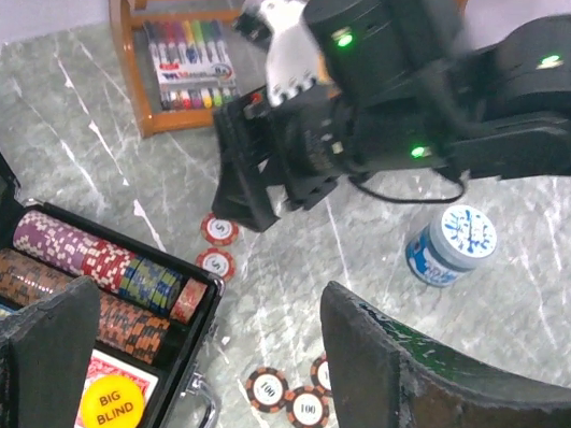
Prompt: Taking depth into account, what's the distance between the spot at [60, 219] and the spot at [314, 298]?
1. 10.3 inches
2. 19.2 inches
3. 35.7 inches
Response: 1

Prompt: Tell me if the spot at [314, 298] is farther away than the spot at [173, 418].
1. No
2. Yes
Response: 2

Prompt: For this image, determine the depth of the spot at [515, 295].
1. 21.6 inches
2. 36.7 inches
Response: 1

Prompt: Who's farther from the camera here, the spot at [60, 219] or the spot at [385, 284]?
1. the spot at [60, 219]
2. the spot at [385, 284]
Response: 2

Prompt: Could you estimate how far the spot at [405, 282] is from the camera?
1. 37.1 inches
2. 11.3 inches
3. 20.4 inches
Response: 3

